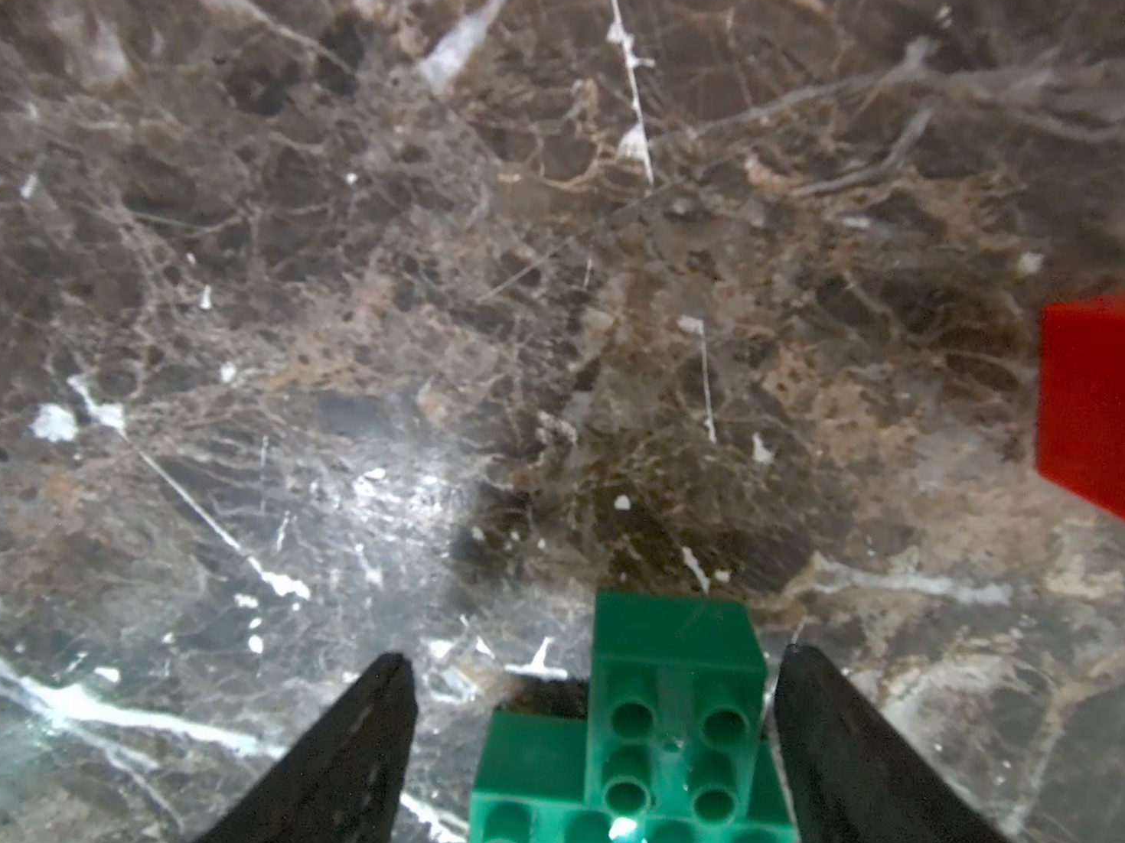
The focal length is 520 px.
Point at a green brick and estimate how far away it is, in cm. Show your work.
Position in the image: (674, 656)
Opposite edges: (590, 702), (761, 715)
Size in the image = √((761 - 590)² + (715 - 702)²) = 171 px
Actual size ≈ 3.1 cm
Distance from the camera = focal length · actual size / size in the image = 520 · 3.1 / 171 = 9.4 cm
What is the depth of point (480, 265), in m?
0.10
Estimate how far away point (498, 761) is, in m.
0.11
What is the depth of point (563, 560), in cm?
11.0
